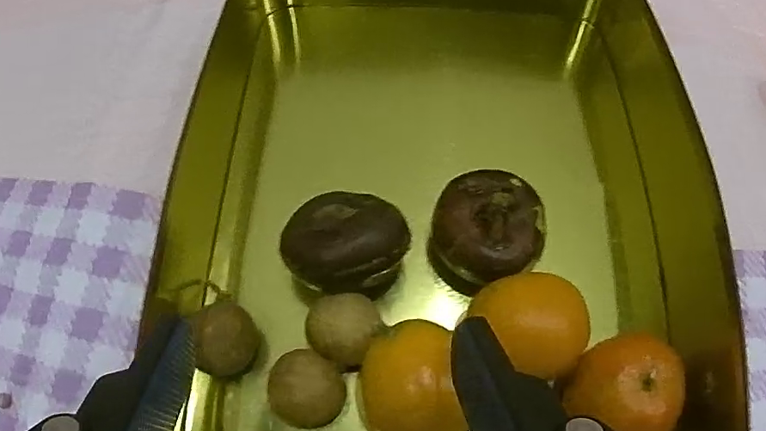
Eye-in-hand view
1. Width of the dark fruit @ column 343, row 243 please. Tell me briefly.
Best guess: 4.2 centimeters.
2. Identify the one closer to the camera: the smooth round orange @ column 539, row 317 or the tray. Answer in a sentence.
The smooth round orange is nearer the lens.
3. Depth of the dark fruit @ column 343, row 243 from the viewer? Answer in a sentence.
Its depth is about 16.1 centimeters.
